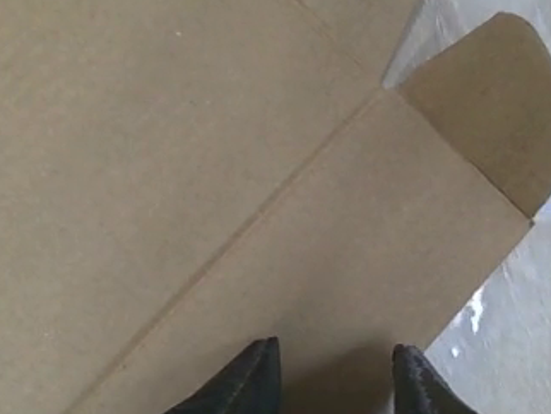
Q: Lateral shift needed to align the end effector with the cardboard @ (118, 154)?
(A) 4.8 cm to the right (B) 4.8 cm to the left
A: (B) 4.8 cm to the left
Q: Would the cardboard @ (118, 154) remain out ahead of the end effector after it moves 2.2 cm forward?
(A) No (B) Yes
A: (B) Yes
